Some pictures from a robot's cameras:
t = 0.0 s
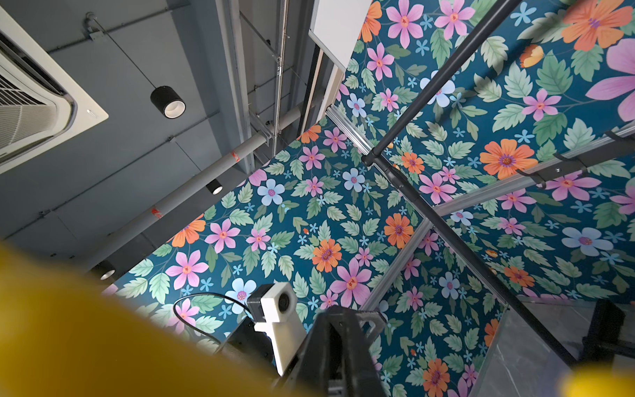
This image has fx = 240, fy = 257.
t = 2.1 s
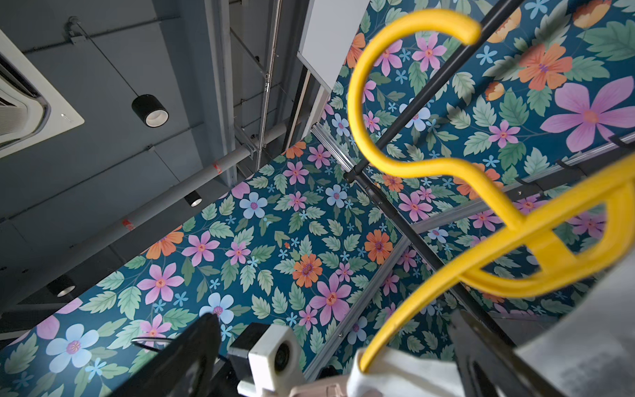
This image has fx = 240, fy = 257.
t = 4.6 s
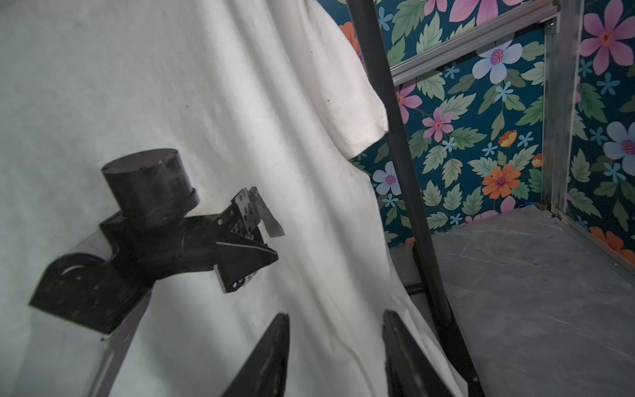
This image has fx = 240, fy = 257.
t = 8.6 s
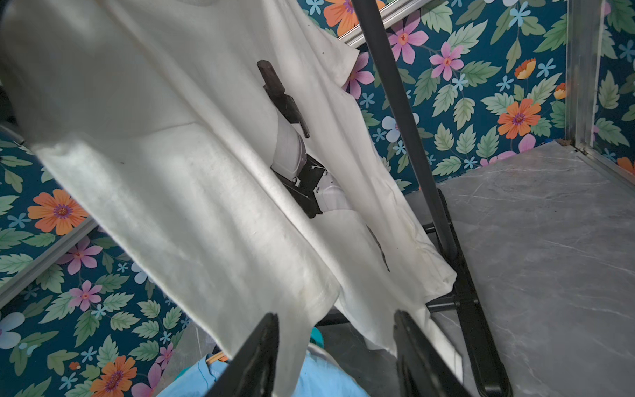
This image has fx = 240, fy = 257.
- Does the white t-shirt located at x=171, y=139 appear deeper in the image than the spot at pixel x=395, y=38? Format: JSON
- {"estimate": false}
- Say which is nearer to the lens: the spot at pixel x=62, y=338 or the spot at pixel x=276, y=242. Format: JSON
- {"estimate": "spot at pixel x=276, y=242"}
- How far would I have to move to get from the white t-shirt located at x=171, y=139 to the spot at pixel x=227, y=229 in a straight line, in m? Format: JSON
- {"estimate_m": 0.063}
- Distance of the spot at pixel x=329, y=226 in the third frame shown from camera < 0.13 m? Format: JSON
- {"estimate": false}
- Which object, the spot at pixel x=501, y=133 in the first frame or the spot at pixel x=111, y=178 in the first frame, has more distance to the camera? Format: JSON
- {"estimate": "spot at pixel x=111, y=178 in the first frame"}
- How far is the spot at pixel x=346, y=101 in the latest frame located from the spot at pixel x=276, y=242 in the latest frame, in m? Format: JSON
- {"estimate_m": 0.268}
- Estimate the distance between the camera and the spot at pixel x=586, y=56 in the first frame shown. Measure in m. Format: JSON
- {"estimate_m": 0.338}
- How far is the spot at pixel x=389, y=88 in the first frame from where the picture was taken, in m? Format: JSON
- {"estimate_m": 0.653}
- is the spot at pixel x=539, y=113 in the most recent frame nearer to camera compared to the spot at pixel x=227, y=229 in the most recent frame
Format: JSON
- {"estimate": false}
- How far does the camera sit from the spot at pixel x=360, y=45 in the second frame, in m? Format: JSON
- {"estimate_m": 0.601}
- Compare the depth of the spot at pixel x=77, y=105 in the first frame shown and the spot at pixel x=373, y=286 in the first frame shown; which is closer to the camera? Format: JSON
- {"estimate": "spot at pixel x=373, y=286 in the first frame shown"}
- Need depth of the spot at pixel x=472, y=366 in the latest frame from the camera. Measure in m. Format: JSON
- {"estimate_m": 0.312}
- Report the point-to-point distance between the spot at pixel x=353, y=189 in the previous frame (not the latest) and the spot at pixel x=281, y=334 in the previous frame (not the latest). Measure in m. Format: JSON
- {"estimate_m": 0.172}
